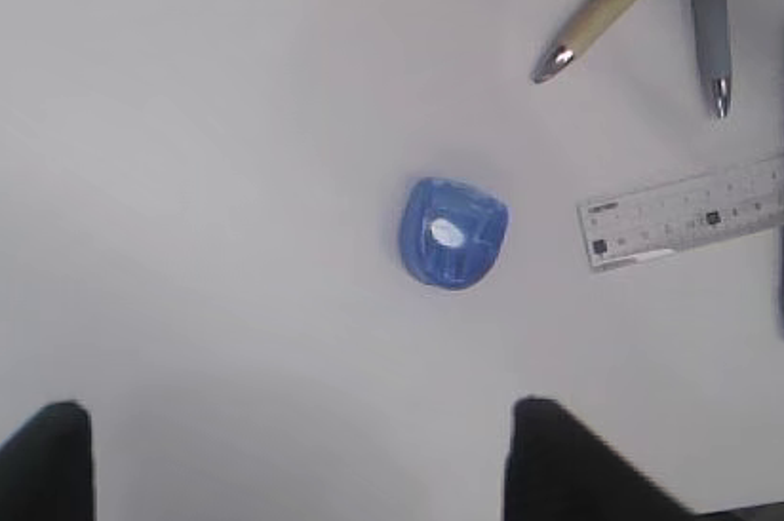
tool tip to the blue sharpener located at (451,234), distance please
Roughly 23.9 cm
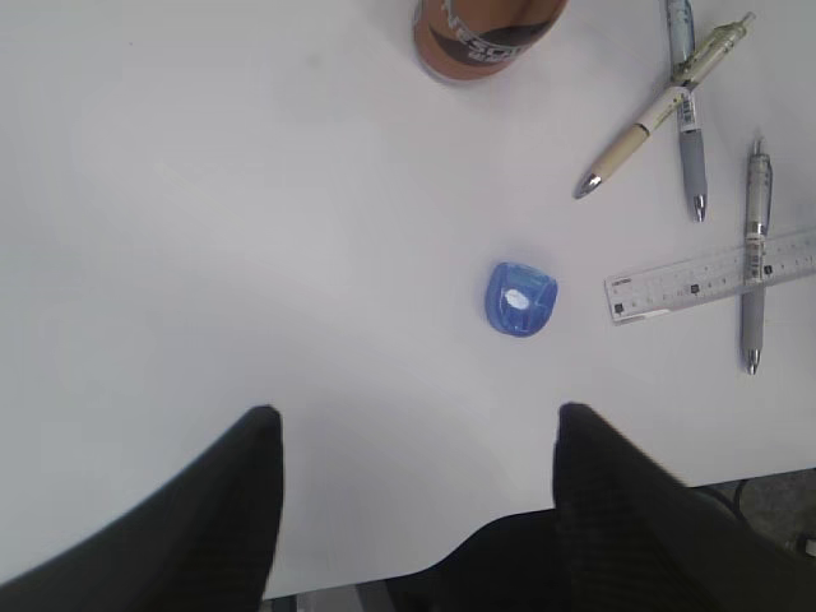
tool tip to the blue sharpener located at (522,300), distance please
Roughly 23.9 cm
